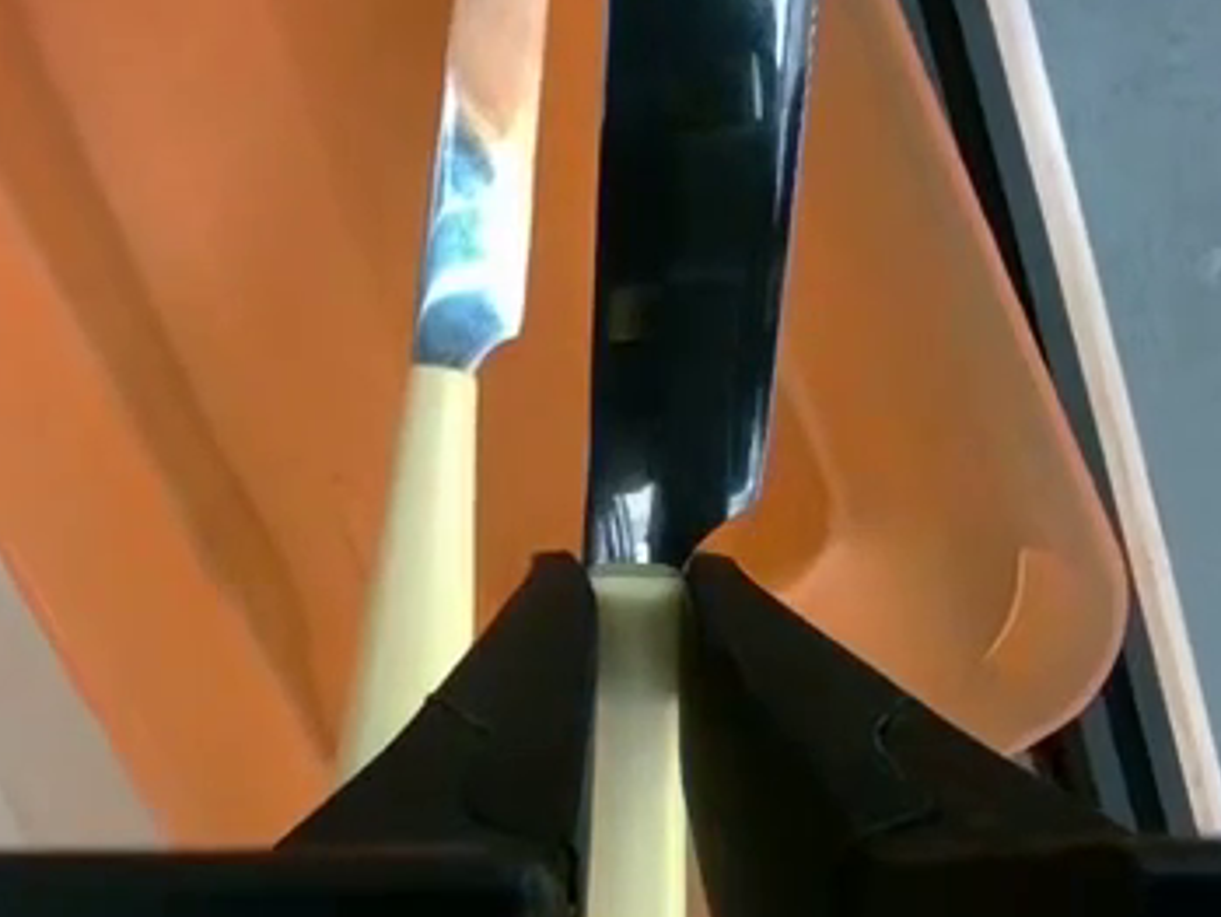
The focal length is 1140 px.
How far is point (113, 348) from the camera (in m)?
0.191
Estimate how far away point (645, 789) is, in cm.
10.2
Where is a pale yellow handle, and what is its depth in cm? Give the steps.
Position in the image: (418, 638)
Opposite edges: (377, 569), (473, 586)
Size in the image = √((473 - 377)² + (586 - 569)²) = 97 px
Physical size ≈ 1.3 cm
Distance = focal length × physical size / size in the image = 1140 × 1.3 / 97 = 15.3 cm
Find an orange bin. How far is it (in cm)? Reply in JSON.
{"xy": [57, 15], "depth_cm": 18.5}
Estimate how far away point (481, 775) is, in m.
0.065
